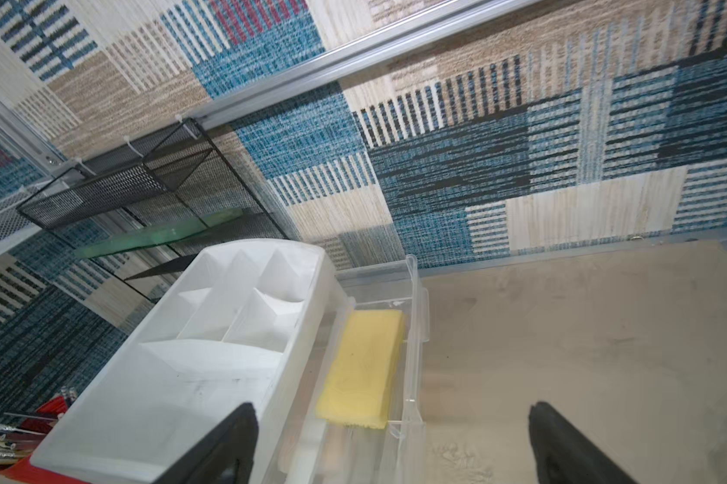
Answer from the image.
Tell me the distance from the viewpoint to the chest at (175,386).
About 31.7 centimeters.

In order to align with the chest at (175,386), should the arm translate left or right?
Left.

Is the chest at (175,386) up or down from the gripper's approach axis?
Down.

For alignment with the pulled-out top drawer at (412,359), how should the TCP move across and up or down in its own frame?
Right: 1.7 centimeters; down: 12.8 centimeters.

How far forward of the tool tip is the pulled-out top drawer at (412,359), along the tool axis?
About 15.6 centimeters.

